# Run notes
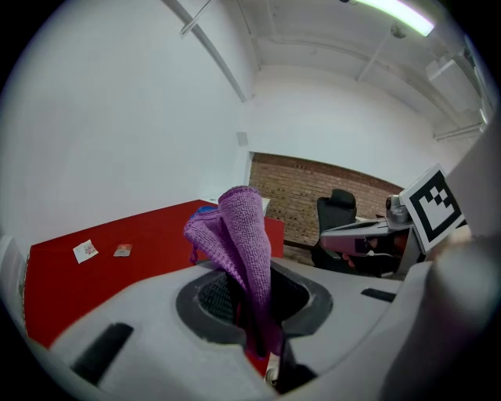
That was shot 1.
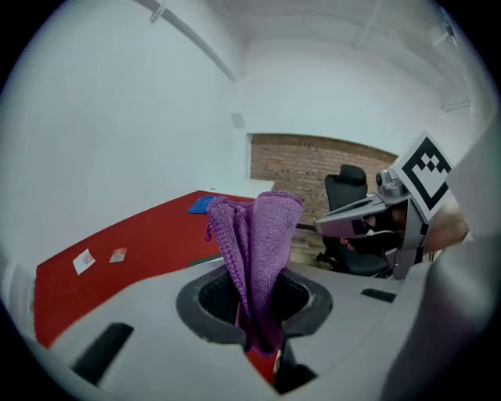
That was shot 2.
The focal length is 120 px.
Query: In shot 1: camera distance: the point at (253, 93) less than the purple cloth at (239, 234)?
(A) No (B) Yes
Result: A
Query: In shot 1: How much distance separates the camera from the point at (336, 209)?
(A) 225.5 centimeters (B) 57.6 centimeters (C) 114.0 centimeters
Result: C
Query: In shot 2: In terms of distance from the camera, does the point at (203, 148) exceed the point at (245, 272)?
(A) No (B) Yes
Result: B
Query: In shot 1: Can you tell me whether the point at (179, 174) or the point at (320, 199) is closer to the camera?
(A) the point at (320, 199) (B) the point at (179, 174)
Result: B
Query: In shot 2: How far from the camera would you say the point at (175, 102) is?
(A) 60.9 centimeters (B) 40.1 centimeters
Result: A
